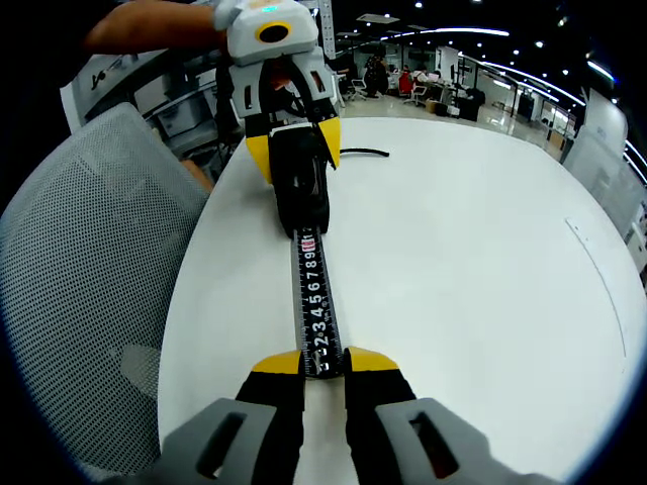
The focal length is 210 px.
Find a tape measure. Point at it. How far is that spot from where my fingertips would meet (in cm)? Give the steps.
Where the fingertips would meet: pixel (334, 347), depth ≈ 12.5 cm
Tape measure: pixel (321, 349), depth ≈ 11.7 cm
Ahead = object depth - fingertip depth = 11.7 - 12.5 = -0.8 cm
Right of the fingertips ≈ -0.7 cm
Down from the fingertips ≈ -0.3 cm
Total distance = sqrt(ahead^2 + right^2 + down^2) = sqrt((-0.8)^2 + (-0.7)^2 + (-0.3)^2) = 1.1 cm
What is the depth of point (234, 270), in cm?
17.4
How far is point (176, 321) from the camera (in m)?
0.141
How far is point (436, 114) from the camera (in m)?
3.484
